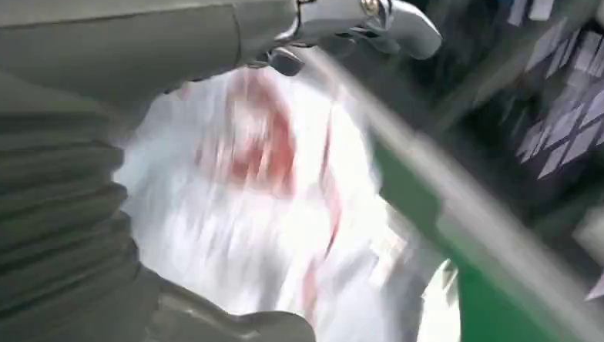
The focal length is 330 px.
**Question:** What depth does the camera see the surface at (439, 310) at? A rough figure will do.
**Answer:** ~29 centimeters

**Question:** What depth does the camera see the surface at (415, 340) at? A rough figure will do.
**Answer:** ~25 centimeters

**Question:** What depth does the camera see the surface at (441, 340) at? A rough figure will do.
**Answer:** ~26 centimeters

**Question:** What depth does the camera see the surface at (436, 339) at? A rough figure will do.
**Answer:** ~26 centimeters

